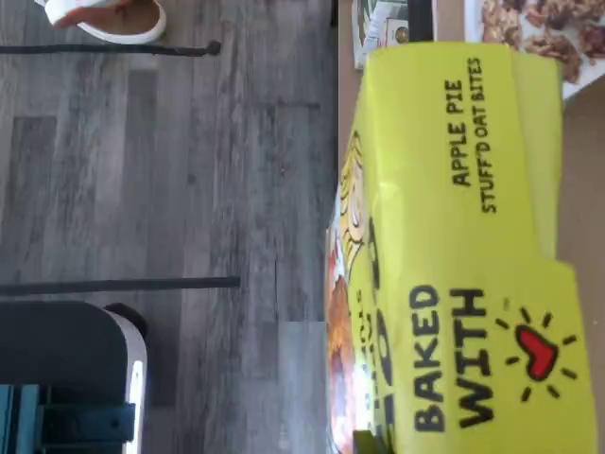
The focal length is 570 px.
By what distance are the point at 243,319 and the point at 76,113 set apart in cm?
50.2

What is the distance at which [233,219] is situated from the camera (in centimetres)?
104.1

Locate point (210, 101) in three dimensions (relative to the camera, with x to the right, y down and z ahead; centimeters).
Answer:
(-19.2, -26.0, 109.6)

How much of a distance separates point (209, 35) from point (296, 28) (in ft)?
0.567

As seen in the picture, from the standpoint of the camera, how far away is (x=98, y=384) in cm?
64.3

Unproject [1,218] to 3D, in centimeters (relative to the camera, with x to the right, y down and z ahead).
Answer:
(-55.0, -3.3, 102.0)

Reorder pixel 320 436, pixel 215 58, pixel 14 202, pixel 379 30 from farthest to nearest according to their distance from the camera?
pixel 215 58 > pixel 14 202 > pixel 320 436 > pixel 379 30

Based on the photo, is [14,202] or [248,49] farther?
[248,49]

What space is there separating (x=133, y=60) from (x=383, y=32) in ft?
1.680

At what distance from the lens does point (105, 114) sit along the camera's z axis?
1081 millimetres

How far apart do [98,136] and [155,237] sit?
22.6cm

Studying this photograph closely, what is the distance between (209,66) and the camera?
1.114 meters

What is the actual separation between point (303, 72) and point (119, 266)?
508mm

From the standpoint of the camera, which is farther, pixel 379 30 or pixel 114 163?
pixel 114 163

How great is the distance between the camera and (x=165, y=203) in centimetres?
104.2

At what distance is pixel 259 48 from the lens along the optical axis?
3.702ft

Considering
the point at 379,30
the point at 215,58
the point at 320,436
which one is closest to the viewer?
the point at 379,30

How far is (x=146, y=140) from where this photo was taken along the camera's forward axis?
3.512 feet

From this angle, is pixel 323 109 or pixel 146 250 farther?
pixel 323 109

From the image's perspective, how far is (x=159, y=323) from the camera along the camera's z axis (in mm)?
989

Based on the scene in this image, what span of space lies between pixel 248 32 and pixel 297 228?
0.413m

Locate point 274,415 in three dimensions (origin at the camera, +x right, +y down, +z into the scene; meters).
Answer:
(-0.060, 0.299, 0.960)

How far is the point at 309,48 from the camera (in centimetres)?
113.4
